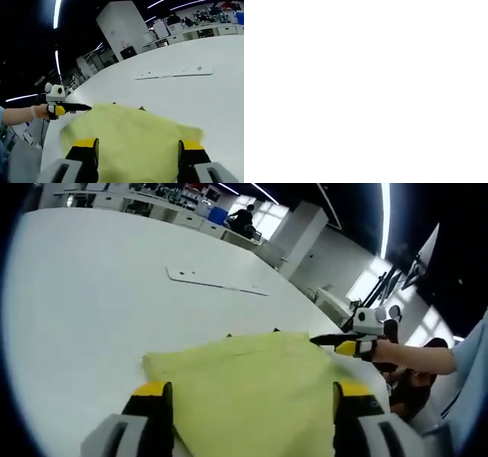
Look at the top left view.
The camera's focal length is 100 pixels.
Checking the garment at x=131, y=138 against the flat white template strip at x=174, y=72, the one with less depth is the garment.
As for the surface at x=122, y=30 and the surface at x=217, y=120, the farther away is the surface at x=122, y=30.
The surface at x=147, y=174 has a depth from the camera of 3.6 inches.
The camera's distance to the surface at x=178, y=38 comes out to 62.3 inches.
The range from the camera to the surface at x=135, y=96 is 11.3 inches.
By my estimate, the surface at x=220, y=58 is 7.5 inches from the camera.
